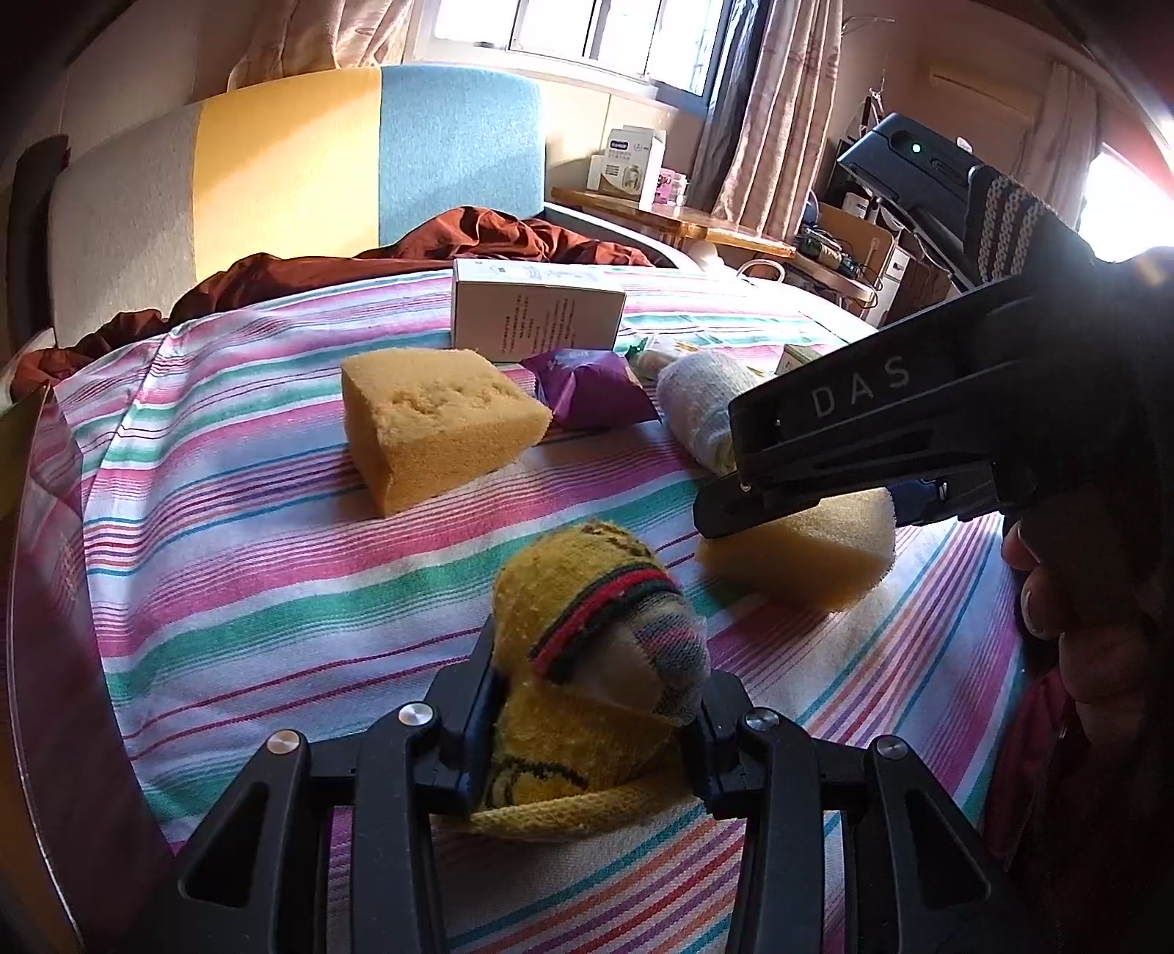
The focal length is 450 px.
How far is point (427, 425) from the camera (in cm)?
13.7
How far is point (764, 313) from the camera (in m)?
0.44
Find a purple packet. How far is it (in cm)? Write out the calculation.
Location: (588, 389)
Edge pixels: (587, 350), (590, 428)
Apparent span = √((590 − 587)² + (428 − 350)²) = 78 px
Real span ≈ 3.6 cm
Distance = focal length × real span ÷ apparent span = 450 × 3.6 ÷ 78 = 20.8 cm
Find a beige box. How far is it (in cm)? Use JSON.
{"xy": [511, 310], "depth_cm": 22.5}
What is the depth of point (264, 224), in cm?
53.8
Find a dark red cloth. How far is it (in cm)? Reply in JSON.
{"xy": [458, 233], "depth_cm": 48.1}
